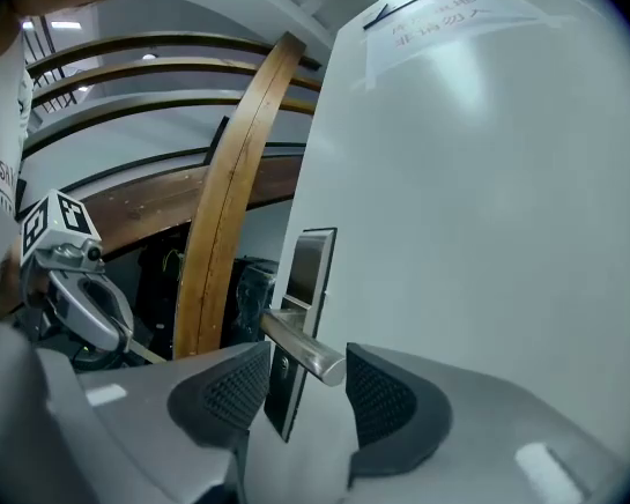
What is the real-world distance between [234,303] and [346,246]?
1.16m

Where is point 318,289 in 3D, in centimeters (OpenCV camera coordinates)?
(0.4, 4.4, 20.3)

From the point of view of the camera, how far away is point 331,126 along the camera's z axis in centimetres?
27.5

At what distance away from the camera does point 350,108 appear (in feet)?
0.80

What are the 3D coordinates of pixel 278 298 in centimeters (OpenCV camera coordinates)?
(-5.9, 7.5, 27.1)

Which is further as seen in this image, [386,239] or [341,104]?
[341,104]

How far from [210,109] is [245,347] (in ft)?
9.09

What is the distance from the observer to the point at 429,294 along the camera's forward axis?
0.12m

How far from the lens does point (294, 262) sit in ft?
0.80

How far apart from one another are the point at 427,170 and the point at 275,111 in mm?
769

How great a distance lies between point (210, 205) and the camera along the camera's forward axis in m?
0.50

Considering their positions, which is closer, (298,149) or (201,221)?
(201,221)

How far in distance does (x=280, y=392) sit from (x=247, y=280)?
3.107ft

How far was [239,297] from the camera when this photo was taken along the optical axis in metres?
1.10

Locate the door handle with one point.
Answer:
[305,346]

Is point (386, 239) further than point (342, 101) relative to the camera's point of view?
No

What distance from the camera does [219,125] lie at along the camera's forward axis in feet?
5.80

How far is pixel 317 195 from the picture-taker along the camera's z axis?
0.26 meters
